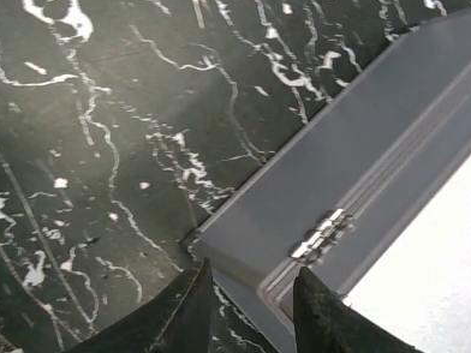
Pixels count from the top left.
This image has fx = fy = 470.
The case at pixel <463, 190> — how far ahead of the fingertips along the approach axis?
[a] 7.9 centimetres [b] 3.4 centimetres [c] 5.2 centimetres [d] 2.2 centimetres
[c]

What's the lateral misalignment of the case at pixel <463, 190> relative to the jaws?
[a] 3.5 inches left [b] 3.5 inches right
[b]

